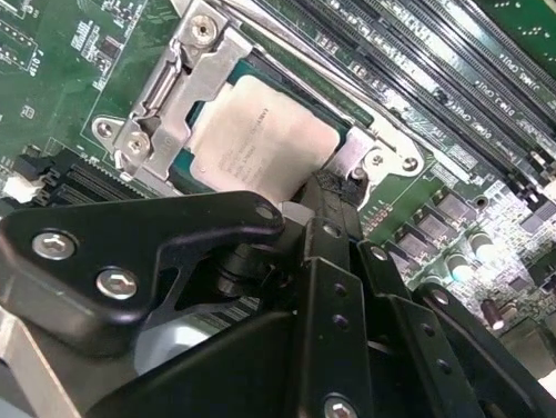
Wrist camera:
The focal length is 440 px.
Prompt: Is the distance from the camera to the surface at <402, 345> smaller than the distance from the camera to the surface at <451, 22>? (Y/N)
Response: Y.

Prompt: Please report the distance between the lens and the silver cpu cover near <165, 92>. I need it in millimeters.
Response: ~146 mm.

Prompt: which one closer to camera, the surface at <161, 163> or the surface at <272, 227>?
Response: The surface at <272, 227>.

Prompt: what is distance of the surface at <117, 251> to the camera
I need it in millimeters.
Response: ~76 mm.

